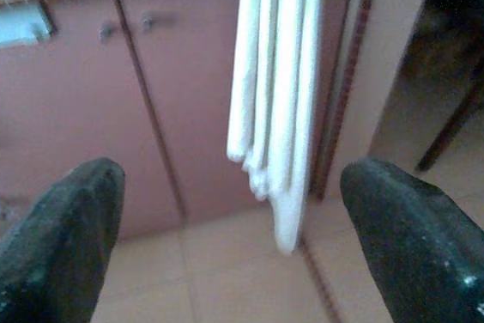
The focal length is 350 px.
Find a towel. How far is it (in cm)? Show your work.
Location: (275, 83)
Endpoints: (231, 97), (313, 104)
Apparent span = √((313 - 231)² + (104 - 97)²) = 82 px
Real span ≈ 12.1 cm
Depth = focal length · real span / apparent span = 350 · 12.1 / 82 = 51.6 cm
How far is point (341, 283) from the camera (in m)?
0.782
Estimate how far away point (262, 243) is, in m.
0.853
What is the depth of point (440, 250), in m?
0.061
